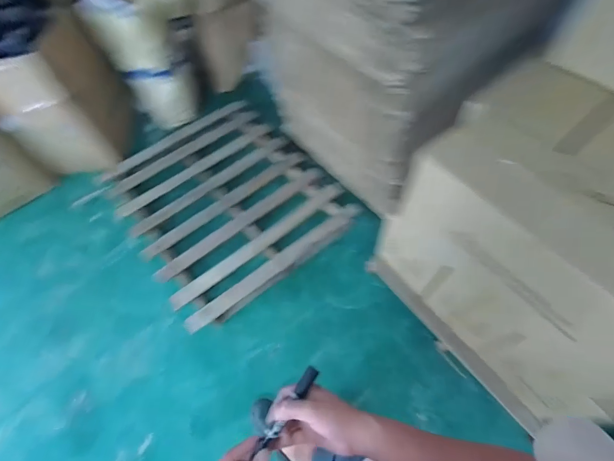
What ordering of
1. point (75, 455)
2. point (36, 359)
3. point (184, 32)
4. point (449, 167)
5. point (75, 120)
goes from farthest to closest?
point (184, 32) → point (75, 120) → point (36, 359) → point (75, 455) → point (449, 167)

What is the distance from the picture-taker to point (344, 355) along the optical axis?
1569 mm

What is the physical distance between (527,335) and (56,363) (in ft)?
6.548

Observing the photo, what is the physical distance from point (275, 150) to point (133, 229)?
3.082 feet

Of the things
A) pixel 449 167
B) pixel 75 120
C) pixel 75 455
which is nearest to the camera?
pixel 449 167

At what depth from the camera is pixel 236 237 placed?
68.34 inches

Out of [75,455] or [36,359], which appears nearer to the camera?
[75,455]

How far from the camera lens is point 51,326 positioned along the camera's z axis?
167.7 cm

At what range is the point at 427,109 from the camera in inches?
53.38

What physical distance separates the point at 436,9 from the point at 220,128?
4.761 ft

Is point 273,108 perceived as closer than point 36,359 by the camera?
No

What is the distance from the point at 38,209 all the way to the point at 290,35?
1.702 m

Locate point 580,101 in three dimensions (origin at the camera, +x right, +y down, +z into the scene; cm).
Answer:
(79.7, -37.6, 94.7)

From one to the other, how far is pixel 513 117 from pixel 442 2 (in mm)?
456

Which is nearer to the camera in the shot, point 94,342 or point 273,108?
point 94,342

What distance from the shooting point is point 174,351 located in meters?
1.515

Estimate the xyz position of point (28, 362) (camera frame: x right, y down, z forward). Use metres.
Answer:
(-1.337, 0.633, 1.564)

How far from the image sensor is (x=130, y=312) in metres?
1.630

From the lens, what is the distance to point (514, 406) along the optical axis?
1.219m

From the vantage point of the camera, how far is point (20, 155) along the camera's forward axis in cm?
177.9

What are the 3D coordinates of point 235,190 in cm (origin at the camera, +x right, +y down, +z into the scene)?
(-40.5, -22.7, 185.0)

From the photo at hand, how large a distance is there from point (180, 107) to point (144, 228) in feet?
2.759

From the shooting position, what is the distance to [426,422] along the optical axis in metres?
1.371
